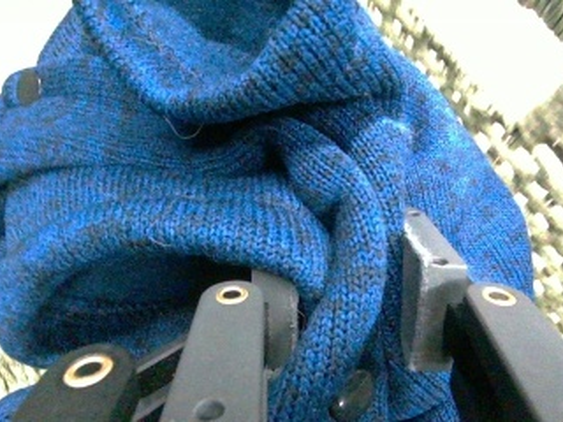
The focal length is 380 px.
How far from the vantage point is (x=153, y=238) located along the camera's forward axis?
8.3 centimetres

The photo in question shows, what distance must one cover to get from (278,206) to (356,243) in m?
0.020

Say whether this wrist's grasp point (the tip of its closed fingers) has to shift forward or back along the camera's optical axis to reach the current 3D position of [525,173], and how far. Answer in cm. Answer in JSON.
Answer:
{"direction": "forward", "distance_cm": 2.8}

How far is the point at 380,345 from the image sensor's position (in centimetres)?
8.7

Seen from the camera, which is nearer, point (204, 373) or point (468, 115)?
point (204, 373)

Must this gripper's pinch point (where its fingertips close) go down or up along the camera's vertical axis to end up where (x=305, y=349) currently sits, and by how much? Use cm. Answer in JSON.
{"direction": "down", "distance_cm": 1.9}

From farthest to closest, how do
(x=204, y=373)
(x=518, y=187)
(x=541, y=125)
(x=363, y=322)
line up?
(x=518, y=187)
(x=541, y=125)
(x=363, y=322)
(x=204, y=373)

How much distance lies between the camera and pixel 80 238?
8.5cm

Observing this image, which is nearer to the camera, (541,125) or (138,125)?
(138,125)

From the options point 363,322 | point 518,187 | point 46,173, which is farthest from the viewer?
point 518,187

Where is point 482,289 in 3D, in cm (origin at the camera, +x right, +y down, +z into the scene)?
(4.0, 1.5, 7.2)

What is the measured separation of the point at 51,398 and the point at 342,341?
4.8 centimetres

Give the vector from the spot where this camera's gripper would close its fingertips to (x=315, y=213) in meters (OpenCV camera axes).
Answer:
(-0.009, -0.007, -0.024)

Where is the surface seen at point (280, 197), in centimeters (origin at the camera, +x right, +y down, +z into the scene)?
(0.0, -0.3, 9.0)

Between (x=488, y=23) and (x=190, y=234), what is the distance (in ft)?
0.924

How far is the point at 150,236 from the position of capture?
8.3cm

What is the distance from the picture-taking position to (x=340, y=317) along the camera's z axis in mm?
76

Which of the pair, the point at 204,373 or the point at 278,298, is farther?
the point at 278,298

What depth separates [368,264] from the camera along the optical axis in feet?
0.260

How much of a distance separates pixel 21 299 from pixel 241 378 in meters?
0.063

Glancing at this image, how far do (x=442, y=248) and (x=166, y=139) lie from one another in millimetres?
69

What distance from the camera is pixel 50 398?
0.054 meters

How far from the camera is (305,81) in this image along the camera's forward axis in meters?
0.080

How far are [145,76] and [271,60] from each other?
3.3 cm

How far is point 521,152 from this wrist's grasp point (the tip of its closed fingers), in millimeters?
83

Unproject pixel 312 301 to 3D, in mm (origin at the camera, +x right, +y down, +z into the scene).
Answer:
(7, 19, 81)

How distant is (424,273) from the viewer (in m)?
0.076
